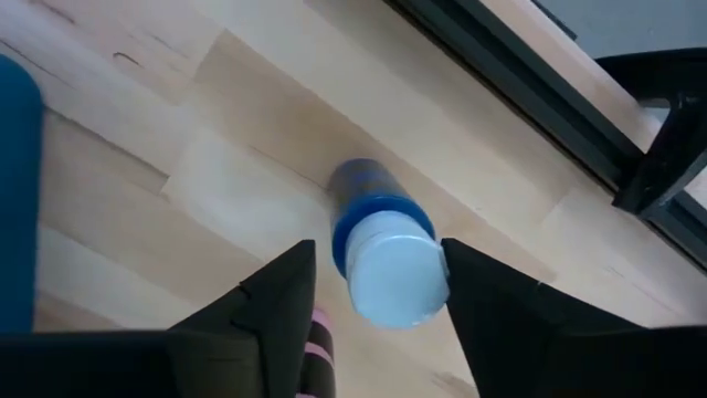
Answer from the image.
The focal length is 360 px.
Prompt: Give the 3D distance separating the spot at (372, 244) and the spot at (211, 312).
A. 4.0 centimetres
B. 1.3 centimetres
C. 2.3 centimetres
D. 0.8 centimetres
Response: A. 4.0 centimetres

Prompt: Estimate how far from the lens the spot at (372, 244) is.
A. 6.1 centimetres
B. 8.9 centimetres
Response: B. 8.9 centimetres

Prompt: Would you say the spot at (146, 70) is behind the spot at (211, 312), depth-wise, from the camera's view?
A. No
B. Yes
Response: B. Yes

